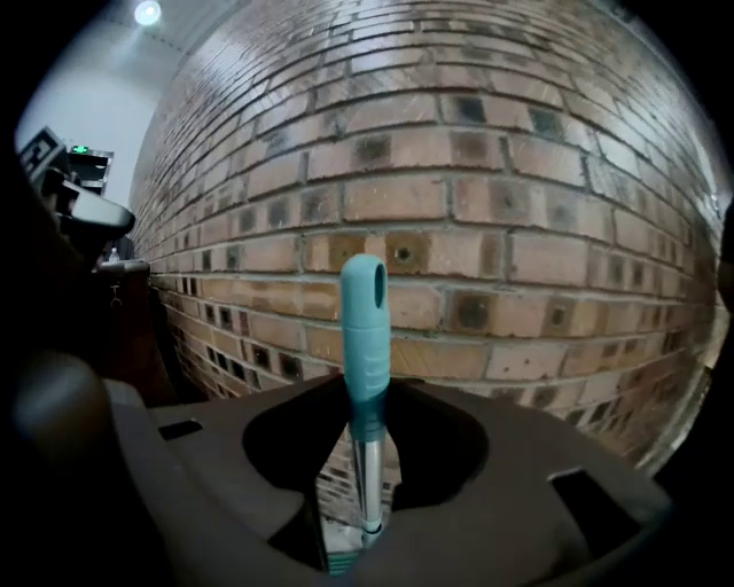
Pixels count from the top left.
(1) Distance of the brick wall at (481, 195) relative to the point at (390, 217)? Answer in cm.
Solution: 9.9 centimetres.
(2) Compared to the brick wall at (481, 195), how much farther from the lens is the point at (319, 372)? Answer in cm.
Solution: 9.6 centimetres.
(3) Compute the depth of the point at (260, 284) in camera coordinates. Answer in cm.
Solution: 24.9 centimetres.
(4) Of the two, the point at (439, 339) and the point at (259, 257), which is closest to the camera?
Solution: The point at (439, 339).
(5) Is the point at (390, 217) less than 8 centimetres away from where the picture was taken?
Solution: No.
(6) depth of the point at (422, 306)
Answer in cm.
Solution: 18.5 centimetres.
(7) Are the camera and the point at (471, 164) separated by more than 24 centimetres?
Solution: No.
